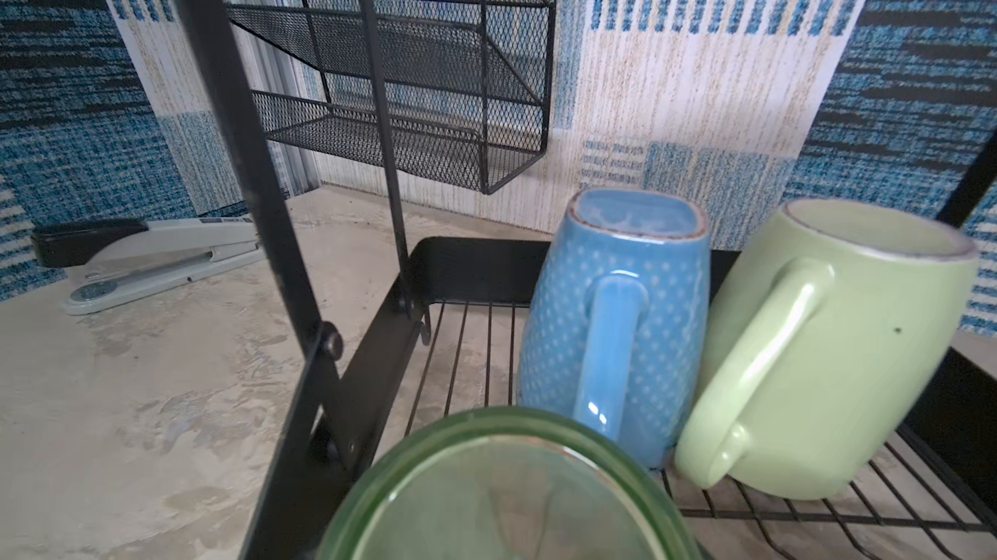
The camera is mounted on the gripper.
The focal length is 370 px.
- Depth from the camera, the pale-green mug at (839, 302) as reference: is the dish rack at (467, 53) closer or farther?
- farther
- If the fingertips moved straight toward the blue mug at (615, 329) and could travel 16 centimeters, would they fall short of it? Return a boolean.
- false
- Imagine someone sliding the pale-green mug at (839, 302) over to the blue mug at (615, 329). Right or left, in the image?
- left
